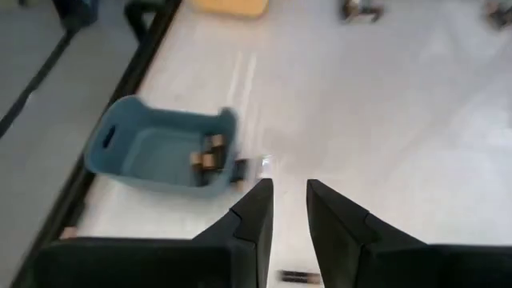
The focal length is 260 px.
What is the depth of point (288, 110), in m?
0.362
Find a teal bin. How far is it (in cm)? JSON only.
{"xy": [145, 140], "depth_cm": 33.6}
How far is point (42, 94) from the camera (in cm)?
141.0
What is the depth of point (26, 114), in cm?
134.7
